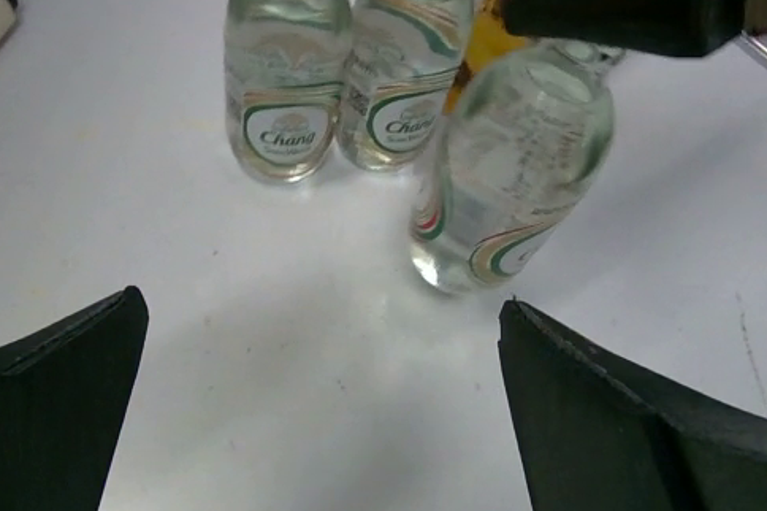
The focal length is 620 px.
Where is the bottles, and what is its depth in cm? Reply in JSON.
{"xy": [287, 51], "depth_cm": 28.9}
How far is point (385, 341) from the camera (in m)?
0.343
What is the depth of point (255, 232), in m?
0.366
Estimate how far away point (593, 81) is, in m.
0.222
